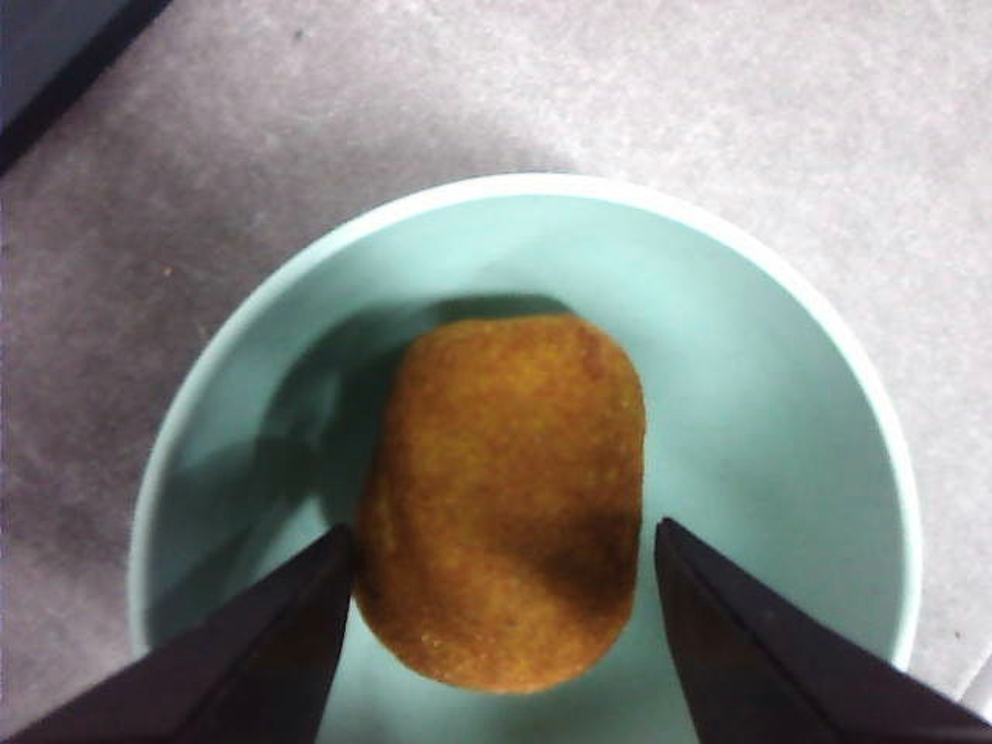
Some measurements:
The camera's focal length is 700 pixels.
What would you say the width of the small dull yellowish-brown oval fruit seen at (504, 502) is?
Answer:
I'd estimate 1.9 inches.
Give me the depth of the small dull yellowish-brown oval fruit seen at (504, 502).
Answer:
The small dull yellowish-brown oval fruit seen at (504, 502) sits about 4.5 inches away.
